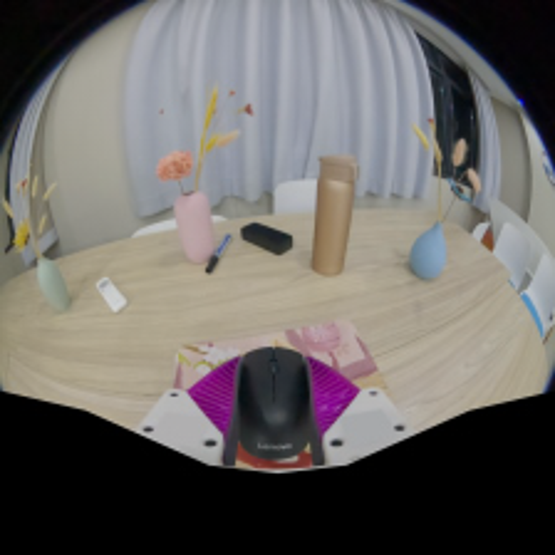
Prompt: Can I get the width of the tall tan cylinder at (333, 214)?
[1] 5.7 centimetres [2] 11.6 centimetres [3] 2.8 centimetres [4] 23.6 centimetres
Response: [1] 5.7 centimetres

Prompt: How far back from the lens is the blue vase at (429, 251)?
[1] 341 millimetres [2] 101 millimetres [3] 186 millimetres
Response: [1] 341 millimetres

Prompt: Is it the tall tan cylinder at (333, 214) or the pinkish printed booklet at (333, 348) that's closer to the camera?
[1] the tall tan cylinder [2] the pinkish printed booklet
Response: [2] the pinkish printed booklet

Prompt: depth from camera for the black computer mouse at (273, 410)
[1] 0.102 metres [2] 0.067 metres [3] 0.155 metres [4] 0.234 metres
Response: [1] 0.102 metres

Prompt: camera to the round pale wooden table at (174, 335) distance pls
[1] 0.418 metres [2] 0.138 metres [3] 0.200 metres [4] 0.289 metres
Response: [4] 0.289 metres

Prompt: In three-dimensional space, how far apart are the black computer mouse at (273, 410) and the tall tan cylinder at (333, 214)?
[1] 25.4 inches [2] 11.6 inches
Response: [2] 11.6 inches

